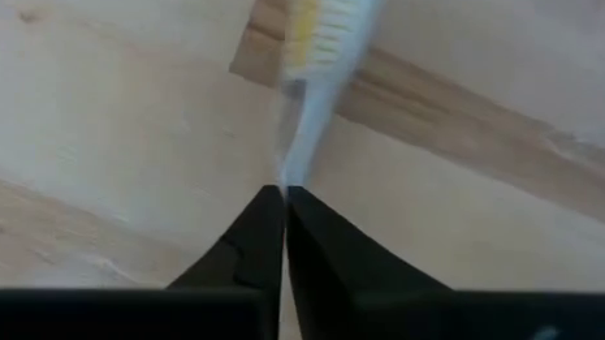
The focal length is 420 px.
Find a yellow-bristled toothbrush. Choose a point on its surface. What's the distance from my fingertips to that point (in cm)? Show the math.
Where the fingertips would meet: at (284, 202), depth ~ 10.9 cm
Yellow-bristled toothbrush: at (335, 12), depth ~ 10.2 cm
Forward = object depth - fingertip depth = 10.2 - 10.9 = -0.7 cm
Right of the fingertips ~ 1.1 cm
Down from the fingertips ~ -4.7 cm
Total distance = sqrt(forward**2 + right**2 + down**2) = sqrt((-0.7)**2 + 1.1**2 + (-4.7)**2) = 4.9 cm
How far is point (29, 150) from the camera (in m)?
0.115
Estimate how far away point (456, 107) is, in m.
0.112
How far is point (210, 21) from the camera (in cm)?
10.5
